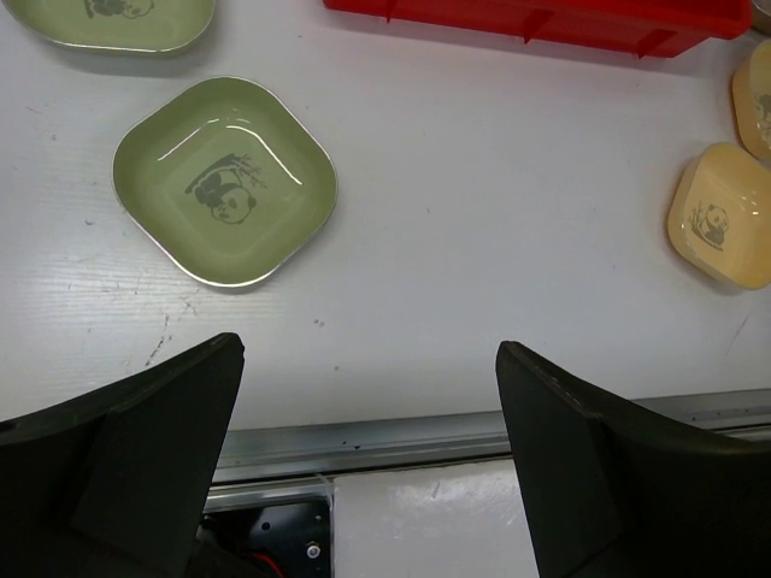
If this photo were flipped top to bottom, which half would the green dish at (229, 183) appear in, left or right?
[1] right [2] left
2
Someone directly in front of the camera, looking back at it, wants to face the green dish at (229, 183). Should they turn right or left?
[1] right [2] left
1
